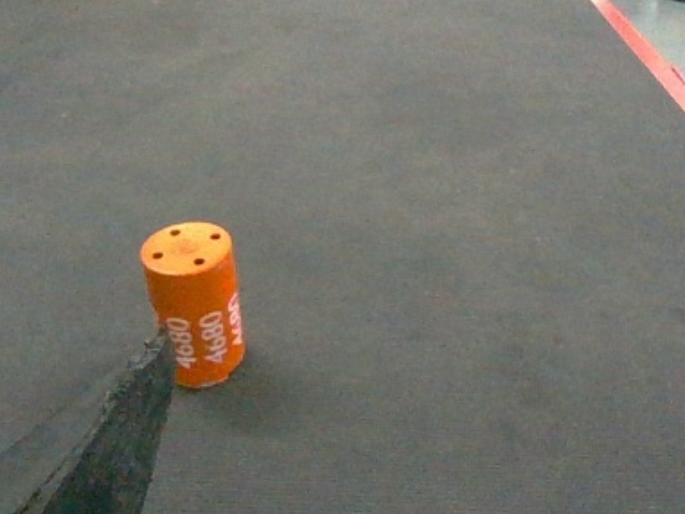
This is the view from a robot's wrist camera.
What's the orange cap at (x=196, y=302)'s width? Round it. 4cm
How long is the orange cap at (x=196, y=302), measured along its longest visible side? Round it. 9cm
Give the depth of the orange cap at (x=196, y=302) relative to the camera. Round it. 35cm
